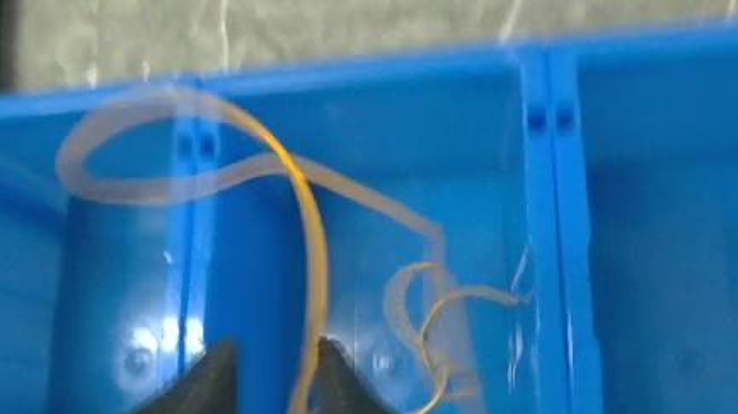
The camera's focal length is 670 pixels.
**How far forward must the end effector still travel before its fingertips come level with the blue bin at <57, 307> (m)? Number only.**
0.172

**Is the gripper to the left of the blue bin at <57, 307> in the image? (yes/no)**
No.

